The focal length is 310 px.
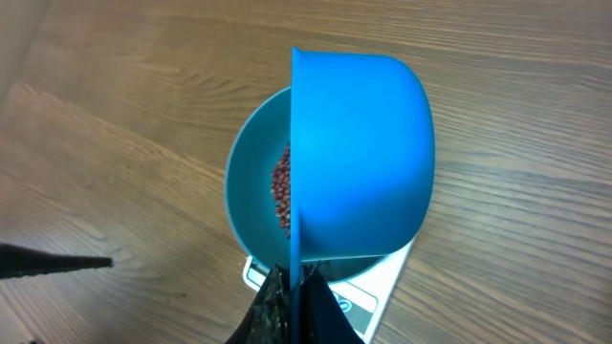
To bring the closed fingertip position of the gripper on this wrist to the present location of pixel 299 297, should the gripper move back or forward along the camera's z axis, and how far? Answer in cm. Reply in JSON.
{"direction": "back", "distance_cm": 1.7}

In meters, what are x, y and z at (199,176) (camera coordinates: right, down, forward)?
(-0.141, 0.008, 0.420)

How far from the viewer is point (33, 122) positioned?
61.2cm

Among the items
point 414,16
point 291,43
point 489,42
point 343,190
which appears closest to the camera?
point 343,190

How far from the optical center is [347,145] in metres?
0.090

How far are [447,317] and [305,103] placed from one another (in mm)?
276

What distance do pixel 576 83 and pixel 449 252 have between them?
0.619 ft

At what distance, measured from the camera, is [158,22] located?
518mm

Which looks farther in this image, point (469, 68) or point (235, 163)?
point (469, 68)

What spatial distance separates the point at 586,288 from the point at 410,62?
0.256 metres

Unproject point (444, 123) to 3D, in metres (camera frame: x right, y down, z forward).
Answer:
(0.143, -0.047, 0.313)

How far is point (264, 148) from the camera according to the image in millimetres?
310

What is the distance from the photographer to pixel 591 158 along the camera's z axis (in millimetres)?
261

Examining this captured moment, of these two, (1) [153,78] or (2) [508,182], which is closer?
(2) [508,182]

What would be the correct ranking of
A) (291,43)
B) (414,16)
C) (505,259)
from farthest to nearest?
(291,43) → (414,16) → (505,259)

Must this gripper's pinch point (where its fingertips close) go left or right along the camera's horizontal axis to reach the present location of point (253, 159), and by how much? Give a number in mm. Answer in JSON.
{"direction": "left", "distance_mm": 48}

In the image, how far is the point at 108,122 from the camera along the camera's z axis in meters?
0.519

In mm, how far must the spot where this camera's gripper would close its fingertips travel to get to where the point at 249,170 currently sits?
217

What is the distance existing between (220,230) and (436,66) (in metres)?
0.314

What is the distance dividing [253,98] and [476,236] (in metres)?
0.301

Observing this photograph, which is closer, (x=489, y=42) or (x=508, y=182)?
(x=508, y=182)

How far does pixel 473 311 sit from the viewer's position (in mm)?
273

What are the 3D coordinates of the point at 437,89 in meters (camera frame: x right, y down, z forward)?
(0.140, -0.084, 0.322)

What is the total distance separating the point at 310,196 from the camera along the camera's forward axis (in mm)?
89

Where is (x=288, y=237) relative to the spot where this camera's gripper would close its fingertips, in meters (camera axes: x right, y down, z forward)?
(-0.014, 0.030, 0.203)

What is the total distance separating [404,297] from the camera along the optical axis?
29.7cm

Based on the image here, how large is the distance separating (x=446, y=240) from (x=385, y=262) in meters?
0.061
